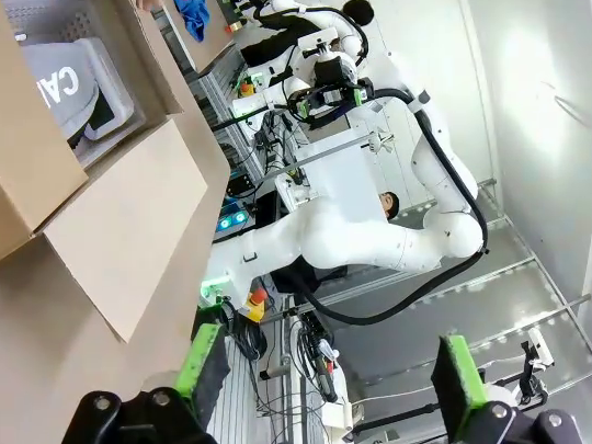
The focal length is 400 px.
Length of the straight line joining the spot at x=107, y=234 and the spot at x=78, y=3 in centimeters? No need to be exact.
Approximately 35 centimeters
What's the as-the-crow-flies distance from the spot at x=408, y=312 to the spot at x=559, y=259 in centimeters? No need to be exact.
Approximately 132 centimeters
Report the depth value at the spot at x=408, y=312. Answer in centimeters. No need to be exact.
Approximately 306 centimeters
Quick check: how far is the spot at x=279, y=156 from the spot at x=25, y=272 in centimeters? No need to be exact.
Approximately 193 centimeters
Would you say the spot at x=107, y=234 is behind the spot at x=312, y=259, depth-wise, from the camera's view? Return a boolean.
False
